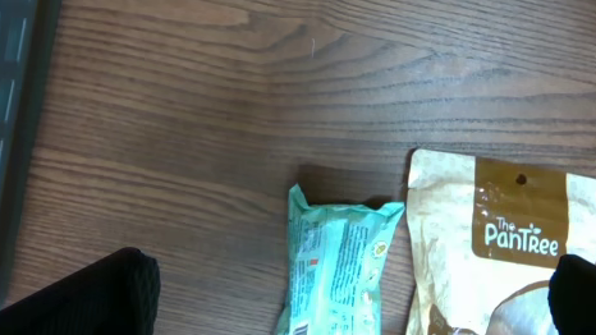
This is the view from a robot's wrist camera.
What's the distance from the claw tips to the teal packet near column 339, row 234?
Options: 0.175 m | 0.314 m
0.175 m
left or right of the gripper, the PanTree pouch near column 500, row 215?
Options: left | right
right
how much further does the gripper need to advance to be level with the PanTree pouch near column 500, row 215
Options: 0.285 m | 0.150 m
0.150 m
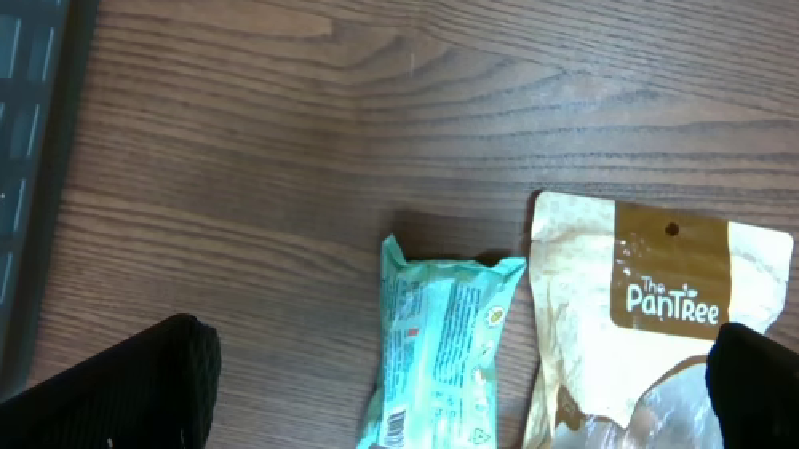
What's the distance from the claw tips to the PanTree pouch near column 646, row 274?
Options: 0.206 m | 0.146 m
0.206 m
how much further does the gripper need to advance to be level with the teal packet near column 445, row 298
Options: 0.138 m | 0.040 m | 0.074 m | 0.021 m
0.138 m
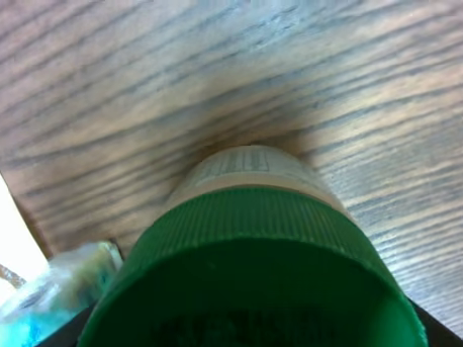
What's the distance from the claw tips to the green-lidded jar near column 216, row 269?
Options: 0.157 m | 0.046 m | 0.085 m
0.046 m
